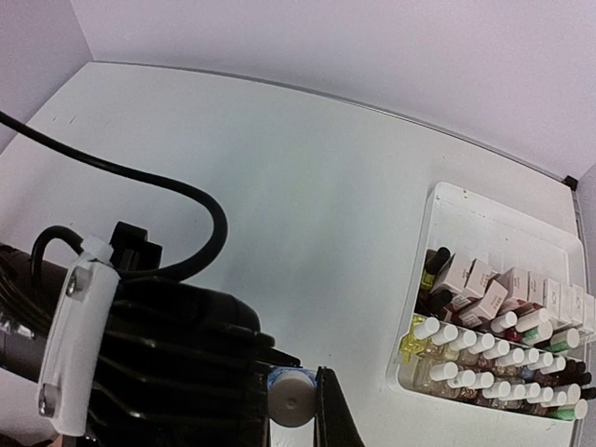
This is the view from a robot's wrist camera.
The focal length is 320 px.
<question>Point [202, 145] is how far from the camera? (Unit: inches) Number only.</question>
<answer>18.3</answer>
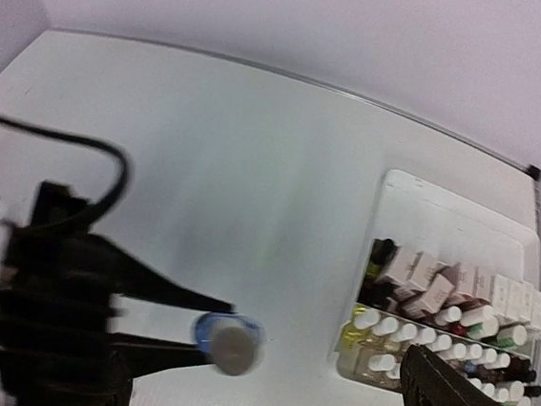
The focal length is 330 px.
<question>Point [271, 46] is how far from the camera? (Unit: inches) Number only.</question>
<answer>20.6</answer>
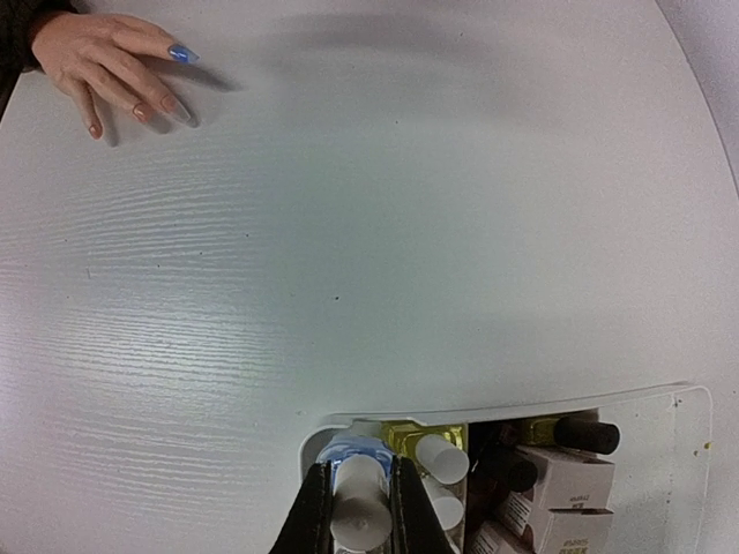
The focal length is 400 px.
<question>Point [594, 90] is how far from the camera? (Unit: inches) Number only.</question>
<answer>10.6</answer>
